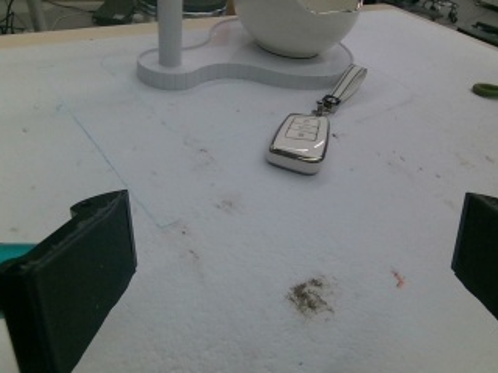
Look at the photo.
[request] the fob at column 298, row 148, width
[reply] 1.4 inches
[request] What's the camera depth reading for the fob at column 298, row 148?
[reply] 9.2 inches
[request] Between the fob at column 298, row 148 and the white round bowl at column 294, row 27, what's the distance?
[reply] 5.8 inches
